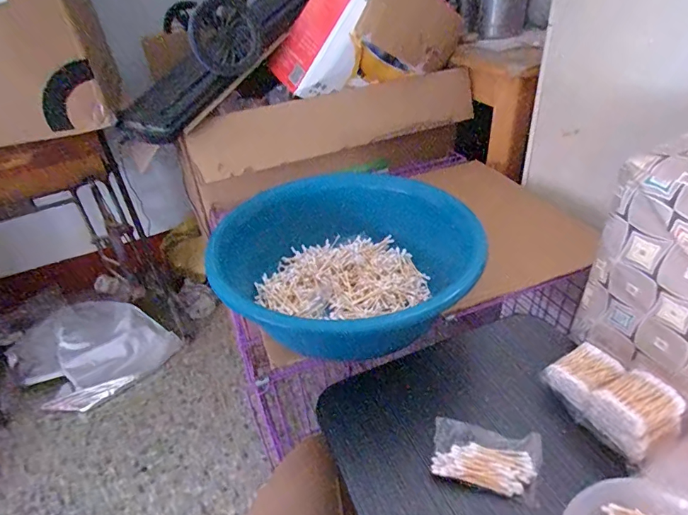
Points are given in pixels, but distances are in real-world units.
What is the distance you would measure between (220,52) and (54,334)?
0.867 meters

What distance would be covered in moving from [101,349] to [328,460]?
0.892 m

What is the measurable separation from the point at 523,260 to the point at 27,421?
4.348 ft

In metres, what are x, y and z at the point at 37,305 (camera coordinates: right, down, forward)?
(-0.977, 0.154, 1.372)

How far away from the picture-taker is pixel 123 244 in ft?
4.302

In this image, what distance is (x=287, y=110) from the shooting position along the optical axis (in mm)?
967

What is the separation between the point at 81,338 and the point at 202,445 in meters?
0.468

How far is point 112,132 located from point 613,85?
0.935 m

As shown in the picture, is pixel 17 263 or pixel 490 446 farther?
pixel 17 263

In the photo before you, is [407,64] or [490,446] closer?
[490,446]

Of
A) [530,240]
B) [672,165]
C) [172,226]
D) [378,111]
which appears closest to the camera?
[672,165]

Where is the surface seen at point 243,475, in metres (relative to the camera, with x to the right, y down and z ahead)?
(-0.240, 0.520, 1.026)

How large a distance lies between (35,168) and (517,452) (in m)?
1.047

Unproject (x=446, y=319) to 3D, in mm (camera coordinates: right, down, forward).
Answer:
(162, 98, 682)

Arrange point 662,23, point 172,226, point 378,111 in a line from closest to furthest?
point 662,23 → point 378,111 → point 172,226

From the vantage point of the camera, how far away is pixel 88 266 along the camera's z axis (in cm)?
134.1

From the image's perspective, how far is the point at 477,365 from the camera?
651 millimetres

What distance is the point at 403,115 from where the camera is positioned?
113.7 centimetres

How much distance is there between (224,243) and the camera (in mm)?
671

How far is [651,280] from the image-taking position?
0.498 metres

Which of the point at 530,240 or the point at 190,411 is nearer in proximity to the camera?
the point at 530,240

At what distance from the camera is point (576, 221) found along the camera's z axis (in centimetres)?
89.1

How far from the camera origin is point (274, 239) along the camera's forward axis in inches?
29.17
